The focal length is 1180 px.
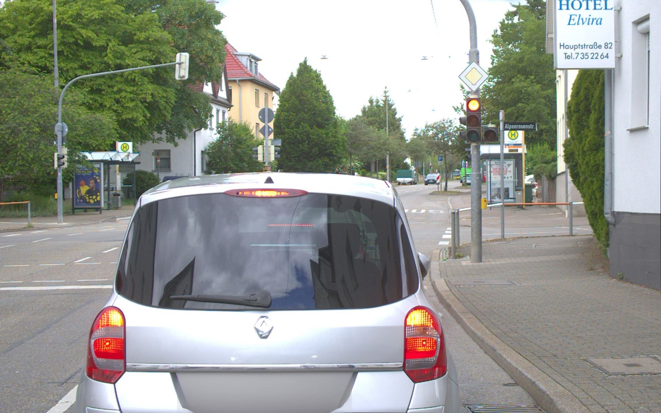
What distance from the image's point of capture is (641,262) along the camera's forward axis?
618 inches

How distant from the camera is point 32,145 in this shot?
48.3 metres

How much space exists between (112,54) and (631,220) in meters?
50.8

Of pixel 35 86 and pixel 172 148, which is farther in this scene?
pixel 172 148

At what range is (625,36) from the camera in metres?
16.0

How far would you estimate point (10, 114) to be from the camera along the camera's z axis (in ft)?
164

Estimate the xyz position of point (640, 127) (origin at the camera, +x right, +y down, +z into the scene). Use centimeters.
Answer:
(413, -98, 1562)

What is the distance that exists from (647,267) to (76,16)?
50.5 metres

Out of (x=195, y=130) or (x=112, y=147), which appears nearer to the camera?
(x=112, y=147)

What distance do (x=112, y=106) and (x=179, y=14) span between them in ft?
26.3

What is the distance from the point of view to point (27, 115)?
161 ft

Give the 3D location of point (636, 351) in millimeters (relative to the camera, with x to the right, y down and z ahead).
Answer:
(2606, 1251, 9962)

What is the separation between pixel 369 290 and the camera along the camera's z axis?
492 cm

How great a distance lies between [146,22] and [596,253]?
46.2 meters

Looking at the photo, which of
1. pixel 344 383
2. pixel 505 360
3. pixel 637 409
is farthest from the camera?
pixel 505 360

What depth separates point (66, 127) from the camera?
5060cm

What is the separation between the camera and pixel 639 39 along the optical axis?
15701 millimetres

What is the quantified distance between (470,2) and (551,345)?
1208 centimetres

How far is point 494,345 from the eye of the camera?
418 inches

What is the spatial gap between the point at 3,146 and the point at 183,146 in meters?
29.4

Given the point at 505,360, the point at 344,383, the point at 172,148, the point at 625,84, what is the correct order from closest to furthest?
1. the point at 344,383
2. the point at 505,360
3. the point at 625,84
4. the point at 172,148

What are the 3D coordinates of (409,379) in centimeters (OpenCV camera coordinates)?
(33, 72, 481)

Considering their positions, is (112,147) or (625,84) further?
(112,147)
